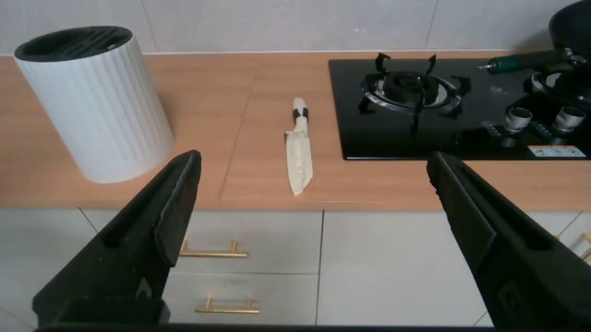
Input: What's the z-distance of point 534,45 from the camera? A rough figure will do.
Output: 86 cm
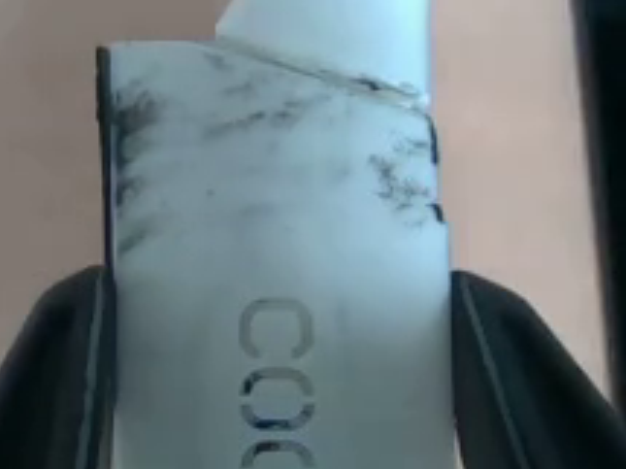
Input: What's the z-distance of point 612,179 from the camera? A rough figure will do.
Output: 26 cm
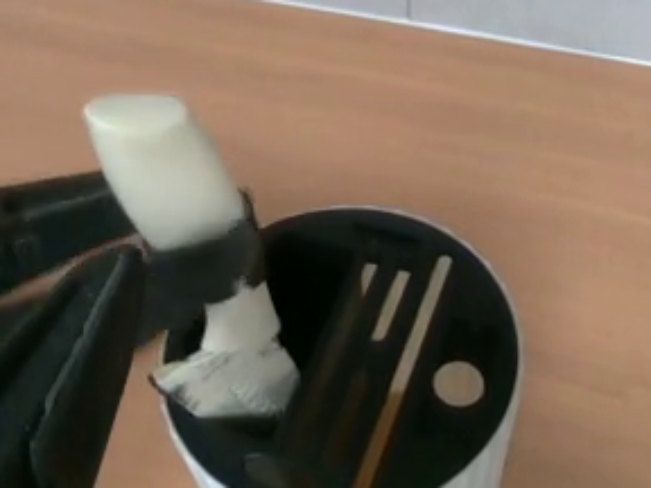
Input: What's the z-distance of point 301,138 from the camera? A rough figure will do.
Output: 70 cm
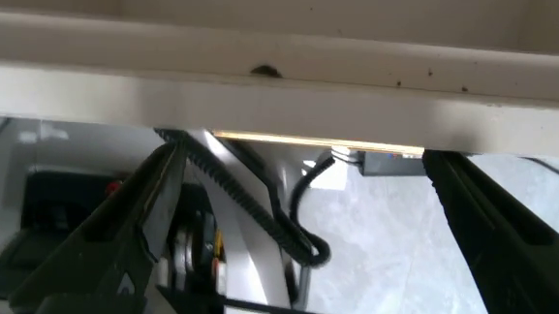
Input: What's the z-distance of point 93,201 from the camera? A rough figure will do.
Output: 45 cm
